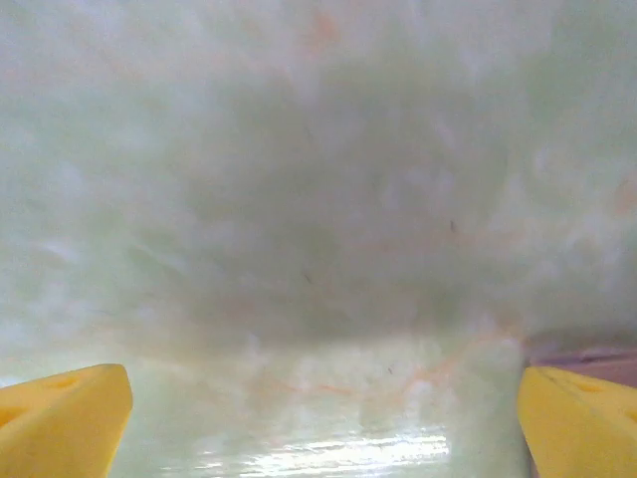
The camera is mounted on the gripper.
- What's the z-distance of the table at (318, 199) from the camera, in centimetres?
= 13.1
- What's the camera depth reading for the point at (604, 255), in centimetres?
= 13.9
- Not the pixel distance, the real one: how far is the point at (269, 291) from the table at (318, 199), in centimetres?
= 3.5
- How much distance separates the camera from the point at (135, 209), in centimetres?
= 12.6
